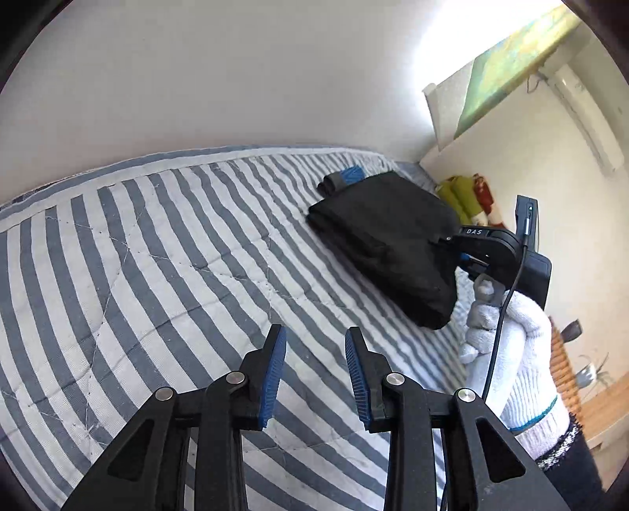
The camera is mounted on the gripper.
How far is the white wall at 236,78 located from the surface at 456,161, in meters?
1.725 meters

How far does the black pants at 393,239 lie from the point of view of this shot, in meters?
0.239 meters

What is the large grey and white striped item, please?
It is a quilted bedspread.

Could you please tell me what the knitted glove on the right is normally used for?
It is normally used to cover and protect a hand.

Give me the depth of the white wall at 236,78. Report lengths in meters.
0.159 meters

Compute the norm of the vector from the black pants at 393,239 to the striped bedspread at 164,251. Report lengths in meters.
0.205 meters

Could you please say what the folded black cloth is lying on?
The folded black cloth is lying on the striped bedspread.

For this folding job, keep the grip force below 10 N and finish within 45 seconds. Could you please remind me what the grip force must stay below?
The grip force must stay below 10 N.

